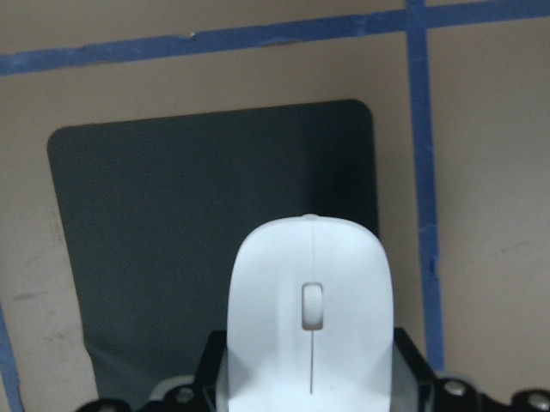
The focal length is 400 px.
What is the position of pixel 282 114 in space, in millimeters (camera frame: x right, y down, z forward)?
(1, -44, 197)

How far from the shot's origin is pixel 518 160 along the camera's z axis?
0.661 feet

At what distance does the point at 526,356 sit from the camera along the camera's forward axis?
0.220m

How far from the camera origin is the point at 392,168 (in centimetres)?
20.2

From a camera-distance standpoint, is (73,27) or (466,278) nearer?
(73,27)

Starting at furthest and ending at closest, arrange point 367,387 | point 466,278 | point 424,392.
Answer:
point 466,278 > point 367,387 > point 424,392

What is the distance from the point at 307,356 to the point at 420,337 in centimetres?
10.4

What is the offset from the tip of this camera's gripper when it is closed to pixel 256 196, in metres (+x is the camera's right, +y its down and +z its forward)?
(-0.023, -0.064, 0.044)

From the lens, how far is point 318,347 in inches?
5.55

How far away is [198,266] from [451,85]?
0.157 m

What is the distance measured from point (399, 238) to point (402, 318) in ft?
0.148

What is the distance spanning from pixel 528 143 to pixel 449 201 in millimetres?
48

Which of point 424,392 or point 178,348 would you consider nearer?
point 424,392

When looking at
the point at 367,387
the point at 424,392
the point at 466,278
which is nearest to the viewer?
the point at 424,392

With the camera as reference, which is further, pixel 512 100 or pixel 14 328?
pixel 14 328

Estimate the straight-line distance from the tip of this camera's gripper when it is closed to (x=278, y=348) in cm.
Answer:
2.3

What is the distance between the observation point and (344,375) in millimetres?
141

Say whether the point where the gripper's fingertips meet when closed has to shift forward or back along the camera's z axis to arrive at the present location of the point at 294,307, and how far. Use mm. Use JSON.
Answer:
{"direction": "back", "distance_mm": 18}

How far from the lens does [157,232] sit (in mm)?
207

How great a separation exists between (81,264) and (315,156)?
0.447 ft

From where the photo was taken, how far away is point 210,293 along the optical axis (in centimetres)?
21.2

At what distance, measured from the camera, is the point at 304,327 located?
14.1 cm

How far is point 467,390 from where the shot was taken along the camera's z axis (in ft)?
0.354

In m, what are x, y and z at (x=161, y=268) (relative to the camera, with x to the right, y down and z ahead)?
(-0.063, 0.034, 0.210)

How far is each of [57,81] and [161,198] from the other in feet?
0.250

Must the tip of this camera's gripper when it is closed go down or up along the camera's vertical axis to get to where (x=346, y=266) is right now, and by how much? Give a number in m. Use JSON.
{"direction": "up", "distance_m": 0.037}

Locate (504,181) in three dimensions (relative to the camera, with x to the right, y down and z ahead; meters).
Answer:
(0.115, -0.011, 0.203)
